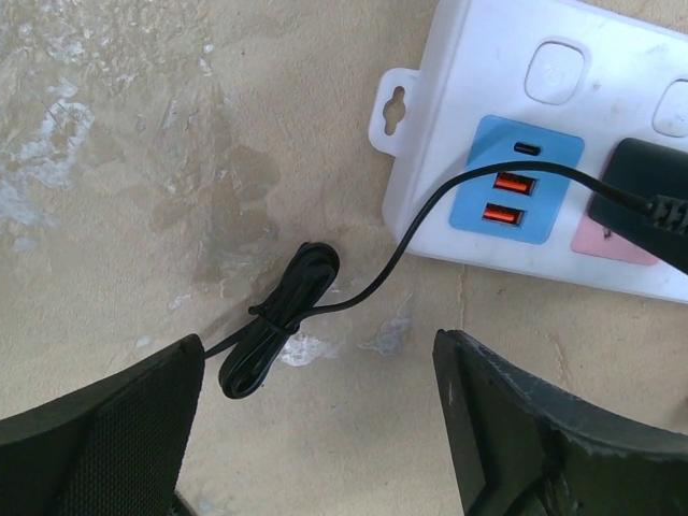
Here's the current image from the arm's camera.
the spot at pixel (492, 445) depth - 4 in.
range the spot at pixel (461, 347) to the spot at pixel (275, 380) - 4 in.
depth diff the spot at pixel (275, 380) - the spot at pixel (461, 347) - 3 in.
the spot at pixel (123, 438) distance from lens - 4 in.
